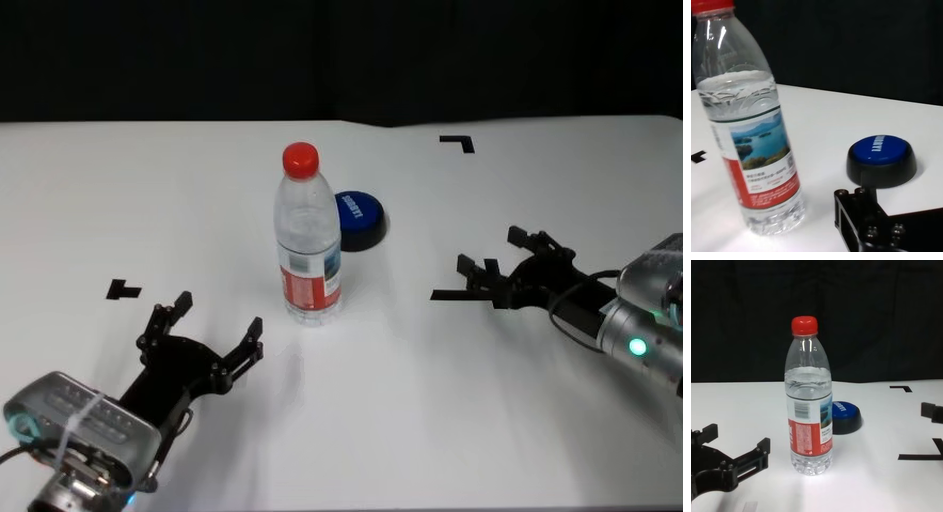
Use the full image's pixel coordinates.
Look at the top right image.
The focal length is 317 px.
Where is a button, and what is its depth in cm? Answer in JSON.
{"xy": [881, 154], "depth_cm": 36.3}
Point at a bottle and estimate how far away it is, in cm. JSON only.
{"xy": [747, 136], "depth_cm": 26.4}
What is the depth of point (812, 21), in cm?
64.6
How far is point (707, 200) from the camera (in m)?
0.376
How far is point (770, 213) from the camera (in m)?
0.298
